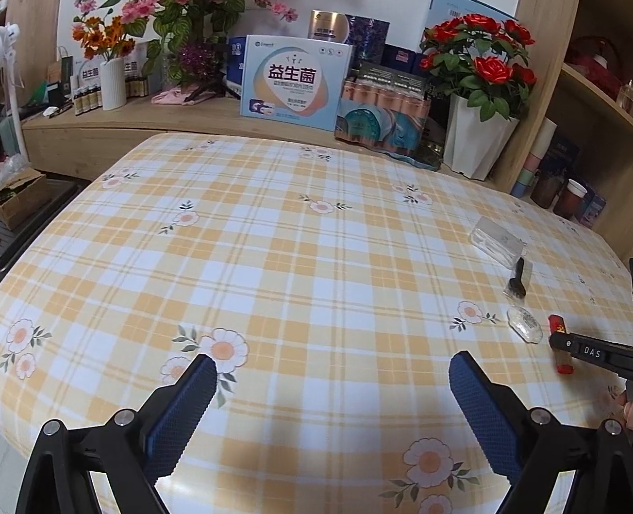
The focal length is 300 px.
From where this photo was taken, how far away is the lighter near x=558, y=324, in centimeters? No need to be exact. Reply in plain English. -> The range from the camera to the lighter near x=558, y=324 is 28 cm.
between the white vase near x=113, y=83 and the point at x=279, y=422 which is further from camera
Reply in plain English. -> Between the white vase near x=113, y=83 and the point at x=279, y=422, the object deeper in the scene is the white vase near x=113, y=83.
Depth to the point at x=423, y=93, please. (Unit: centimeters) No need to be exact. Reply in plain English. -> Seen from the camera, the point at x=423, y=93 lies at a depth of 65 cm.
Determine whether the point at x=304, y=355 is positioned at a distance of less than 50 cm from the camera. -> yes
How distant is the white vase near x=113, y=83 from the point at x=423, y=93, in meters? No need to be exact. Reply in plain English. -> A straight line from the point at x=423, y=93 to the white vase near x=113, y=83 would be 1.03 m long.
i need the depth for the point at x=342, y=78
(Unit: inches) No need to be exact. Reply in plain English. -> The point at x=342, y=78 sits 25 in from the camera.
